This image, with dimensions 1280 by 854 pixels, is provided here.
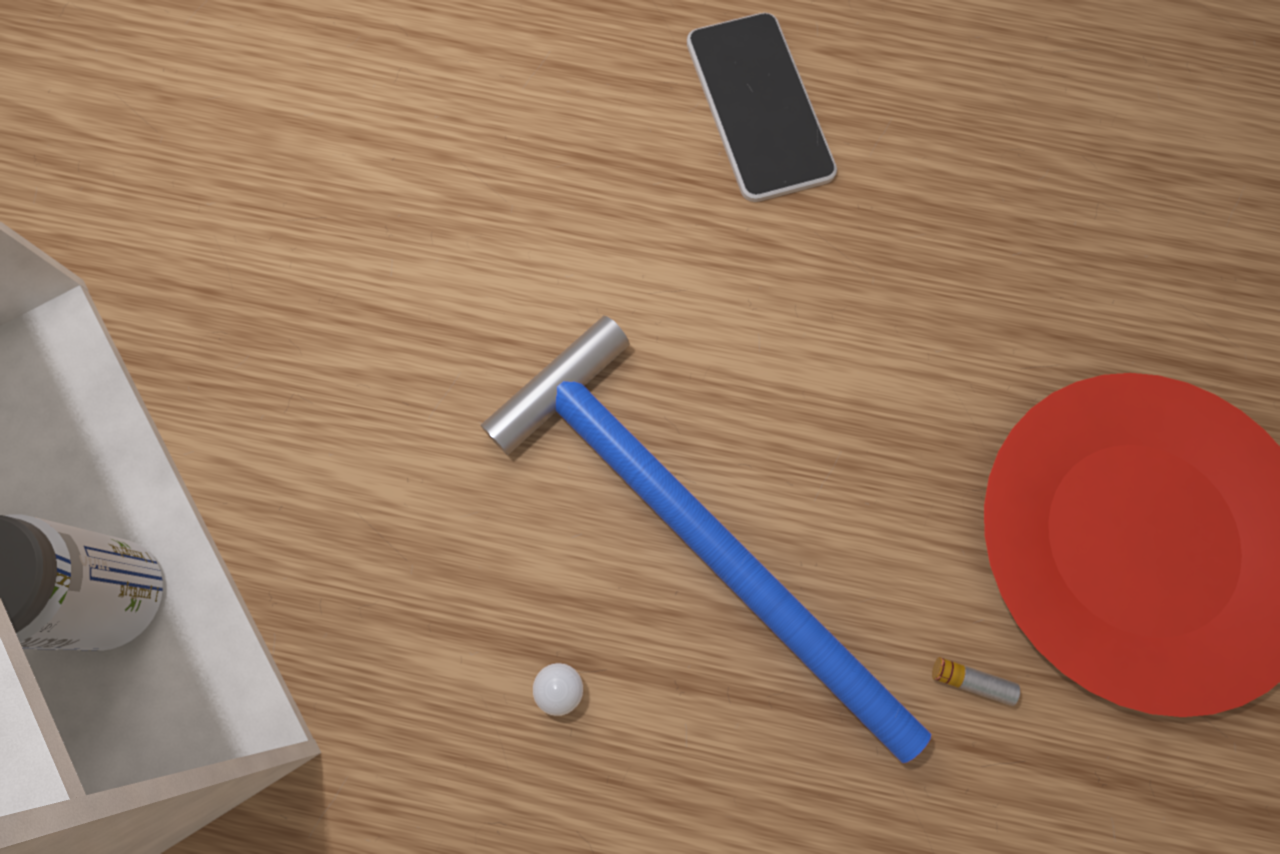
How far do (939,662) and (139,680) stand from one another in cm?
48.8

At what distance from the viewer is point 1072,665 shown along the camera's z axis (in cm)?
53.5

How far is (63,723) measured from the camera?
52.1cm

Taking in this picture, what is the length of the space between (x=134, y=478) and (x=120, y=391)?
0.06 meters

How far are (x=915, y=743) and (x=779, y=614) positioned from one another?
0.11 metres

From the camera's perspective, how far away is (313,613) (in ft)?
1.80

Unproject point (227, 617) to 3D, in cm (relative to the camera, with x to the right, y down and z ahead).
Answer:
(-25.5, 11.8, 53.8)

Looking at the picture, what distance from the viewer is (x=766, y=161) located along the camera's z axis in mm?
630

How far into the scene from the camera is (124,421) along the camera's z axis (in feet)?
1.87

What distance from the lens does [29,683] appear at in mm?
311

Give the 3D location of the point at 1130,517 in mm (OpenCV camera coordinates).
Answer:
(321, 59, 570)

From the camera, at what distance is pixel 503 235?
620mm

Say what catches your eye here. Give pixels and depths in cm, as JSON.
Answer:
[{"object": "phone", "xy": [760, 107], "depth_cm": 64.1}, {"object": "battery", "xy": [976, 681], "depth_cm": 53.2}]

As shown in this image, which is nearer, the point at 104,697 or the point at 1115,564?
the point at 104,697

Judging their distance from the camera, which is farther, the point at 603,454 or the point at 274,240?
the point at 274,240

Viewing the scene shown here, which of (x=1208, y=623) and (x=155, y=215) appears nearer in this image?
(x=1208, y=623)

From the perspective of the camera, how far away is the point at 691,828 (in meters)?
0.52

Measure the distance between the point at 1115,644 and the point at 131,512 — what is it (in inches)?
24.66
